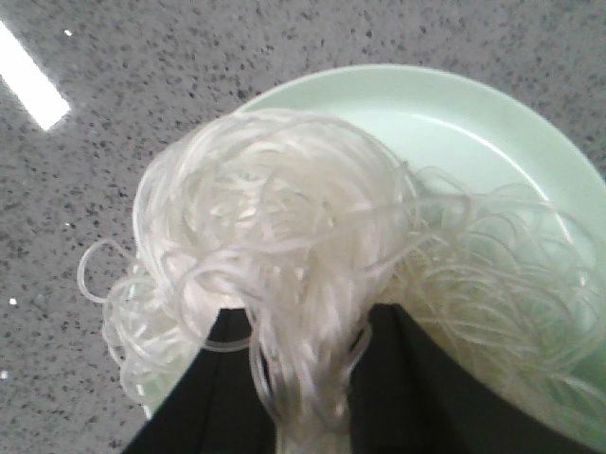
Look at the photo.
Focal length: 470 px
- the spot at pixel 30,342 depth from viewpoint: 202 millimetres
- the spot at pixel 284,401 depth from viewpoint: 99 millimetres
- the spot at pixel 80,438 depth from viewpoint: 191 millimetres
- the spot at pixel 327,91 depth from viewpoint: 195 millimetres
